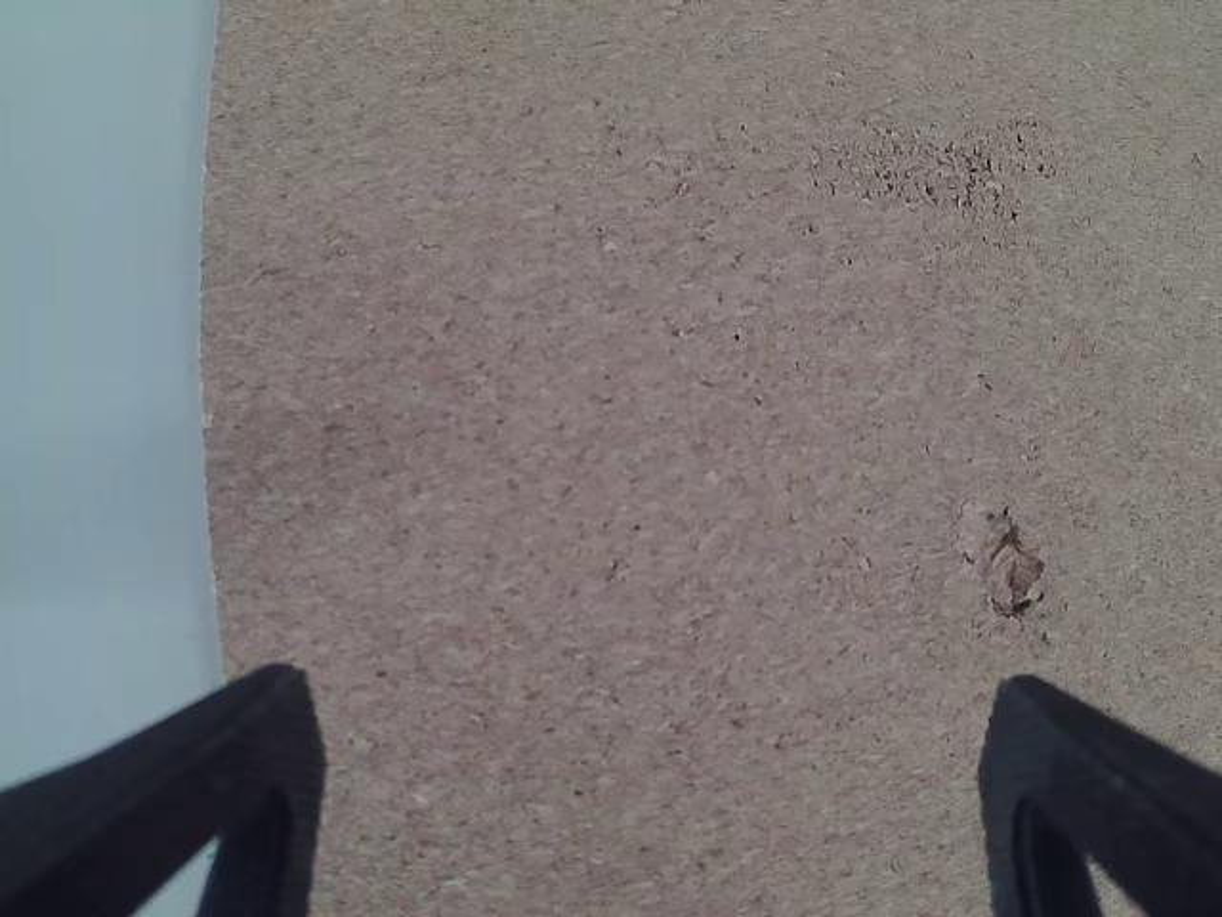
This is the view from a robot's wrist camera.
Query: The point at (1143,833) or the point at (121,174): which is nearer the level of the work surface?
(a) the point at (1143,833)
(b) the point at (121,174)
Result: b
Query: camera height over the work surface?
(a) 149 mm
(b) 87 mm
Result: a
